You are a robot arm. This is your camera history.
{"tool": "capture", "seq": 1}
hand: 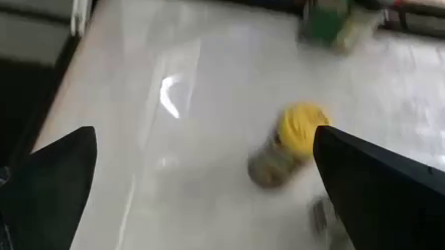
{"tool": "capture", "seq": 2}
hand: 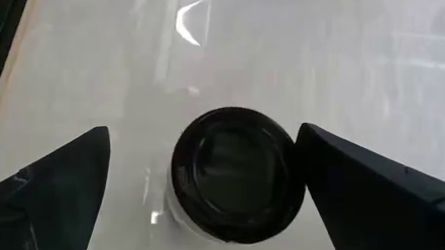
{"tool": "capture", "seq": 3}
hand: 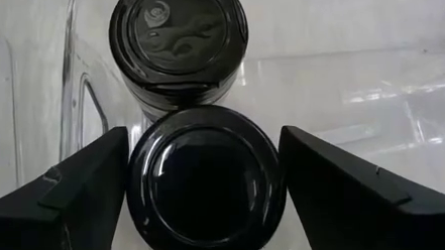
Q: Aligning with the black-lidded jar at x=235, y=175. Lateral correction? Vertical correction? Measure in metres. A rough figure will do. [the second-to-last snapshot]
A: 0.01m to the right / 0.01m down
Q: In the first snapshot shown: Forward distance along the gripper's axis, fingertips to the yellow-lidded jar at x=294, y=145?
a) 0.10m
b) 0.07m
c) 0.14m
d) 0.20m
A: c
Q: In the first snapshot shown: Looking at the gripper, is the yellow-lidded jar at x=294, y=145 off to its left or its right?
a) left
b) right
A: b
